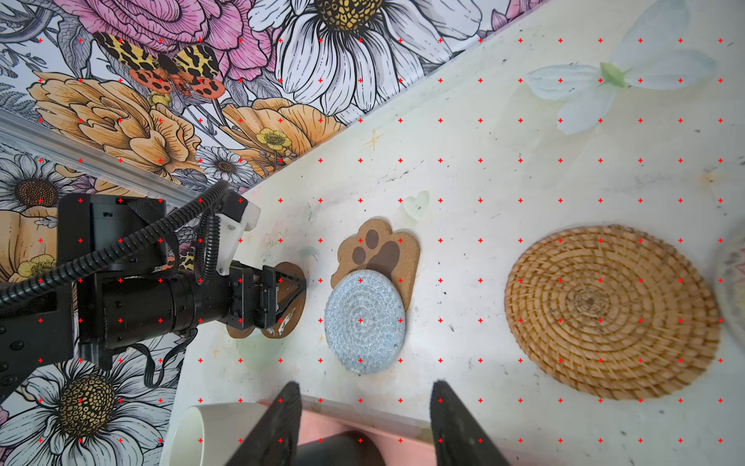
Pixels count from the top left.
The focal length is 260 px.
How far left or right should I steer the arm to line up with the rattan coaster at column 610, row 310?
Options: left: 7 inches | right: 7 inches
right: 7 inches
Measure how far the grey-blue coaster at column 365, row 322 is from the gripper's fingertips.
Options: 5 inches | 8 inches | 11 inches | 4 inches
8 inches
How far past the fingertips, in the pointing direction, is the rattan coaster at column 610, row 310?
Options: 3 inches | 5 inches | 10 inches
3 inches
